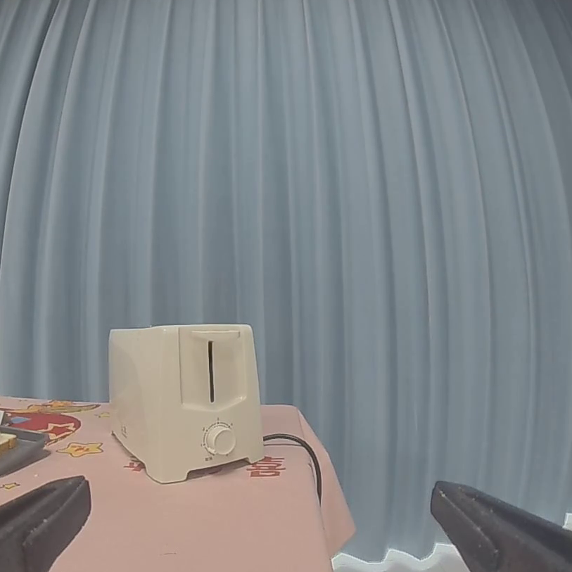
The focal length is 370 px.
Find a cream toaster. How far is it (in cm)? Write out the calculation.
Position in the image: (181, 383)
Opposite edges: (179, 325), (190, 471)
Apparent span = √((190 - 179)² + (471 - 325)²) = 146 px
Real span ≈ 15.2 cm
Distance from the camera = focal length · real span / apparent span = 370 · 15.2 / 146 = 38.5 cm
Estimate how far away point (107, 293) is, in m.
1.268
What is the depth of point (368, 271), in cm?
124.5
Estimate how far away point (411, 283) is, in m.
1.246
